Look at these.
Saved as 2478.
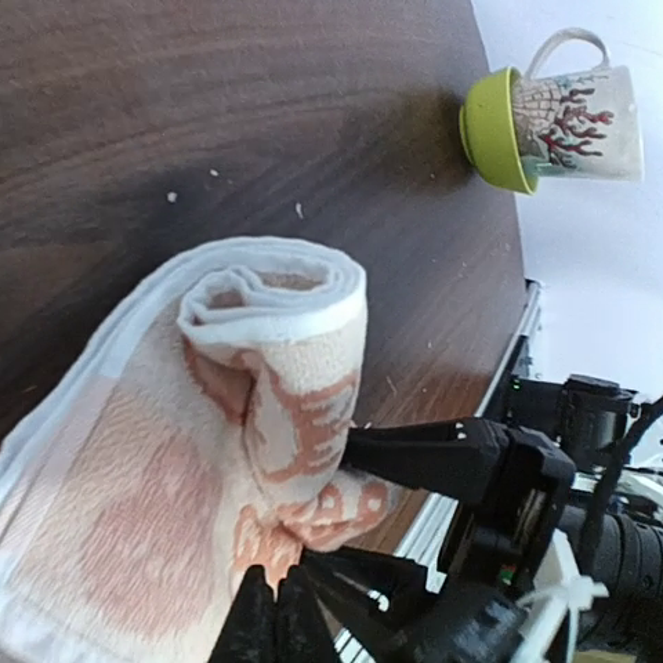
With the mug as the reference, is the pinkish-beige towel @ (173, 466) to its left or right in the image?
left
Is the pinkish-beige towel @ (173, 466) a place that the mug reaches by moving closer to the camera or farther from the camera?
closer
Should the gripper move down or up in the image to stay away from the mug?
down
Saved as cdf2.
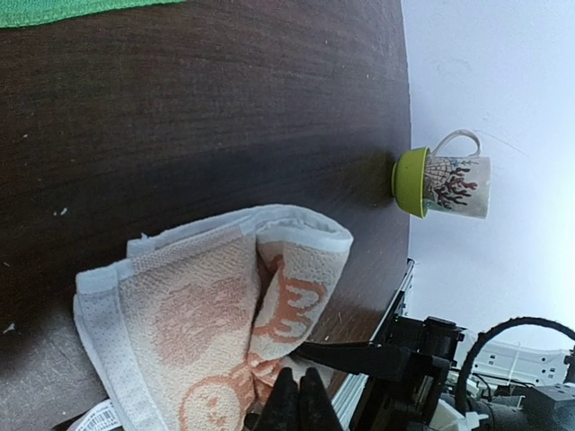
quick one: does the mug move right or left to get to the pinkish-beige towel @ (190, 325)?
left
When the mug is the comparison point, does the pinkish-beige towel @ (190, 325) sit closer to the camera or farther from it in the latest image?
closer
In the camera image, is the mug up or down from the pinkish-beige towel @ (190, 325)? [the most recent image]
up
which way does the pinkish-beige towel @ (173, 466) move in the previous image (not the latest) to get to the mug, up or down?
up
